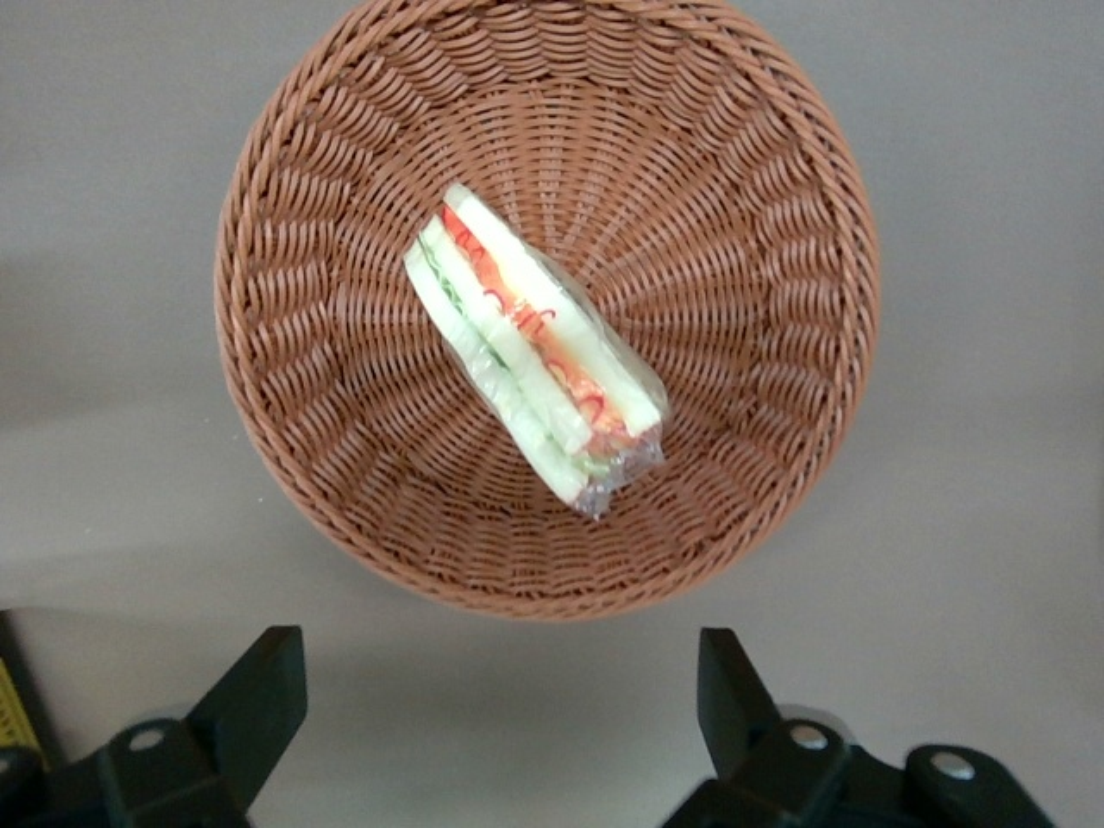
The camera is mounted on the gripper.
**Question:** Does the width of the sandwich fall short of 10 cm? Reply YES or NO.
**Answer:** YES

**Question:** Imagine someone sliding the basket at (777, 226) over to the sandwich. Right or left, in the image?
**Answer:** Left

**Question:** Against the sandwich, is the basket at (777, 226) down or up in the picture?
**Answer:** Up

